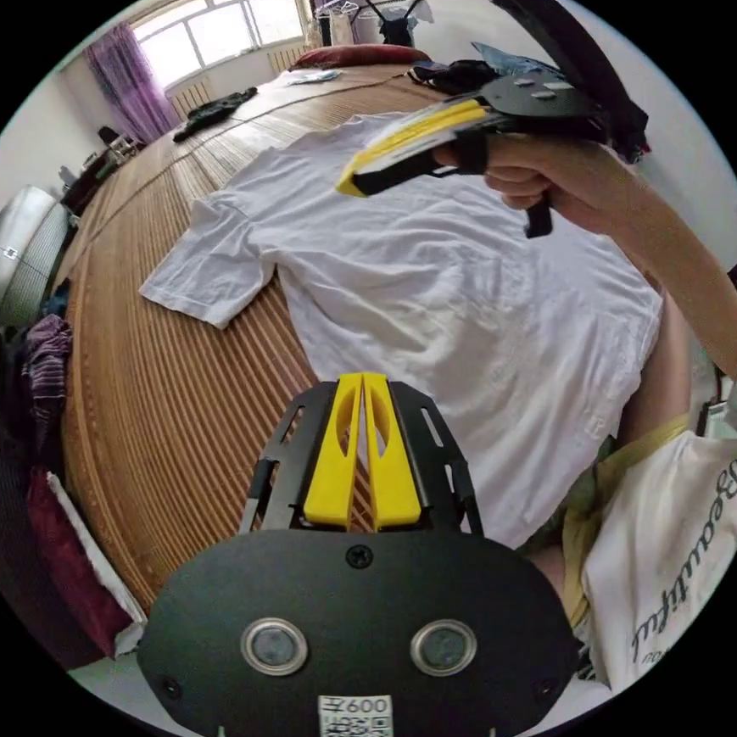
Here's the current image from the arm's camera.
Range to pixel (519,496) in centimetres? That's 23.0 centimeters.
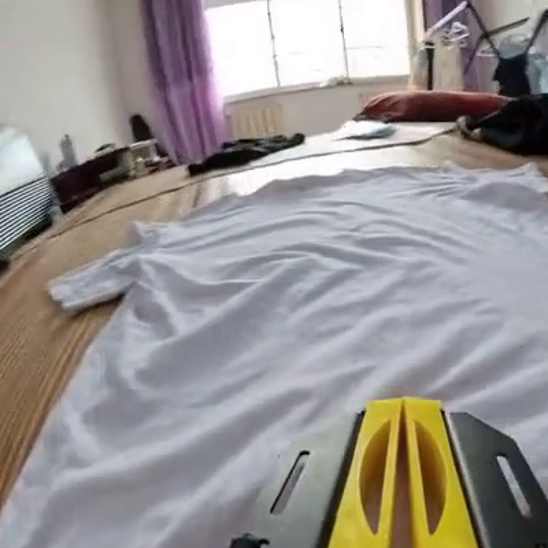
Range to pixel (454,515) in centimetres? That's 6.4 centimeters.
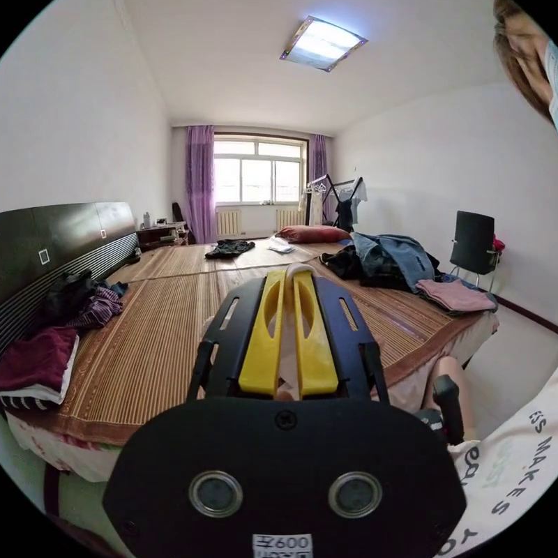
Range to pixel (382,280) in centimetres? That's 120.8 centimeters.
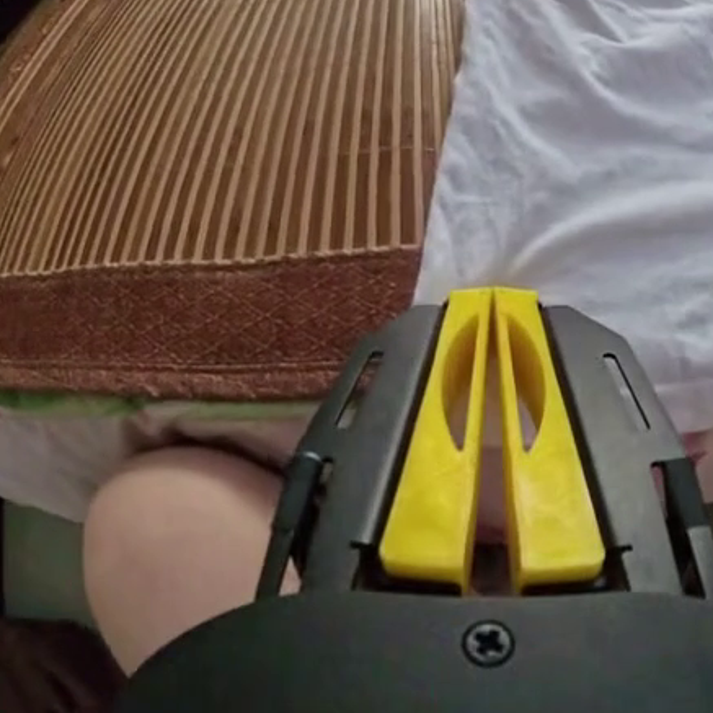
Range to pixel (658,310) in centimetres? That's 19.7 centimeters.
